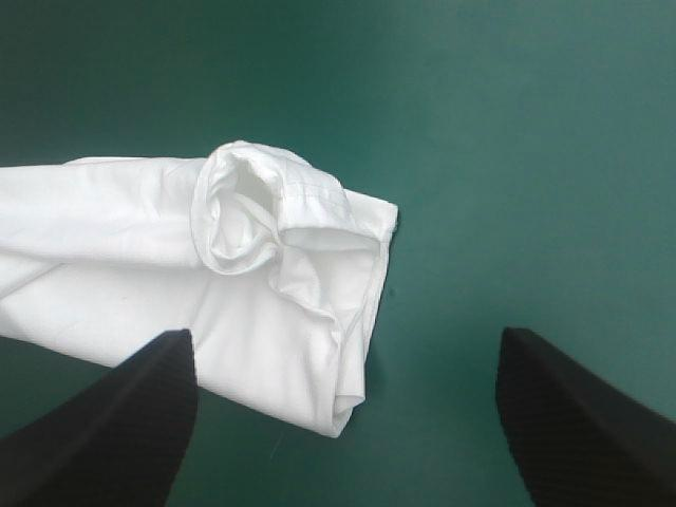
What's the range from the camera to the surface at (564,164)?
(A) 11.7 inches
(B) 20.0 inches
(A) 11.7 inches
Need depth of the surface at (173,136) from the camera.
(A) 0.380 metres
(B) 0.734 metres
(A) 0.380 metres
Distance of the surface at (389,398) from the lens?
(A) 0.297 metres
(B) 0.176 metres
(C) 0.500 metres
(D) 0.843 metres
(A) 0.297 metres
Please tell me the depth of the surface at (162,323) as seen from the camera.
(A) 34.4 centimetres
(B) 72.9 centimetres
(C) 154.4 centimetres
(A) 34.4 centimetres
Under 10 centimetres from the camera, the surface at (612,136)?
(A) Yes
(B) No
(B) No
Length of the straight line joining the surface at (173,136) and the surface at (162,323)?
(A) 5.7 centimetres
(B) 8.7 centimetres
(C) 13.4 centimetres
(C) 13.4 centimetres
